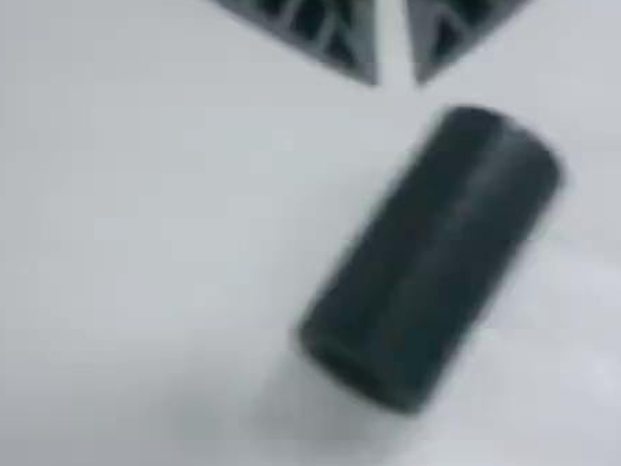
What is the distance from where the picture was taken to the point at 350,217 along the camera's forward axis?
181 millimetres

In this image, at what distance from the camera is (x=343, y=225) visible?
18.2 cm

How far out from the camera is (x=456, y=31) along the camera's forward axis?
0.279 feet

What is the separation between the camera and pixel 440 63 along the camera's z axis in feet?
0.30

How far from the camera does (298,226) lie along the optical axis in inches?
7.17

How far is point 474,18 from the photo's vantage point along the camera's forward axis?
8.1 centimetres

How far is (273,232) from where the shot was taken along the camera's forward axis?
0.18m

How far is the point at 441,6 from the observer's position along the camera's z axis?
0.264 feet

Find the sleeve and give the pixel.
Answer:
[431, 258]
